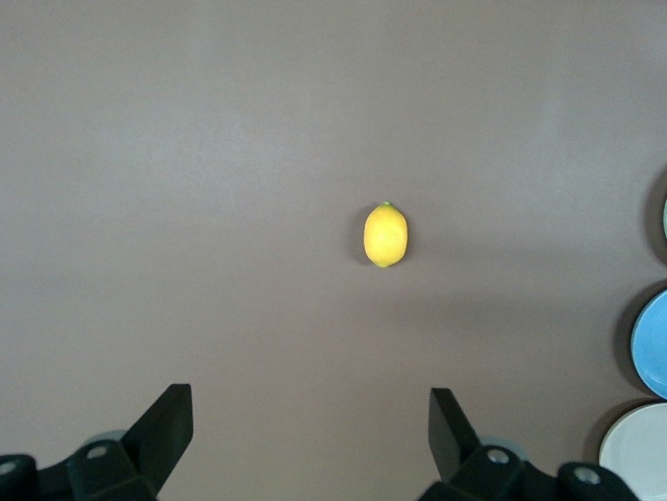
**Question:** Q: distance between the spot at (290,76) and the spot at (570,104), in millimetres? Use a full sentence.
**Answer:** The actual distance between the spot at (290,76) and the spot at (570,104) is close to 412 millimetres.

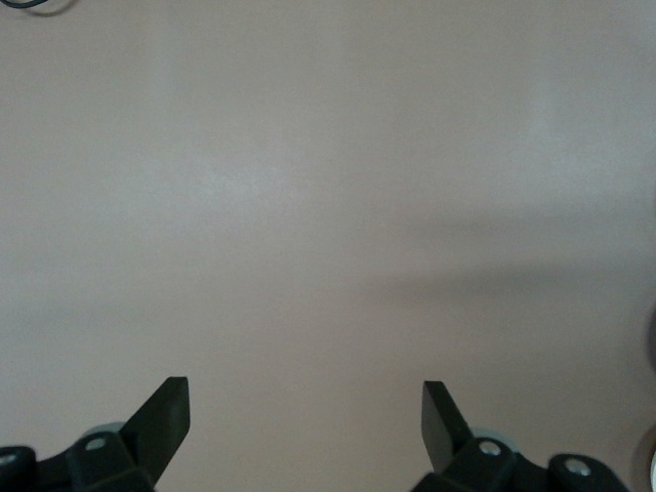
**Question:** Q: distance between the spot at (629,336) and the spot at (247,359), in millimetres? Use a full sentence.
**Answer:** The actual distance between the spot at (629,336) and the spot at (247,359) is close to 546 millimetres.

